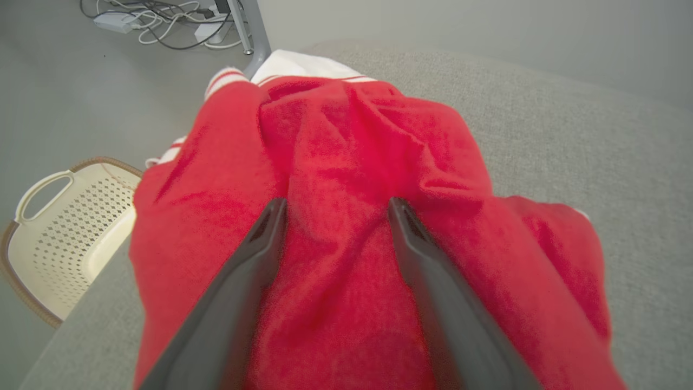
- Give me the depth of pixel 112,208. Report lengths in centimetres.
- 54.3 cm.
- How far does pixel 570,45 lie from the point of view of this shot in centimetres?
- 42.7 cm.
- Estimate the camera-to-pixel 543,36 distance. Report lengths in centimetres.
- 43.5 cm.
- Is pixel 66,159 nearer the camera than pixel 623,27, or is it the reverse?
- Pixel 623,27.
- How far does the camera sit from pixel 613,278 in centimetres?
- 13.3 cm.
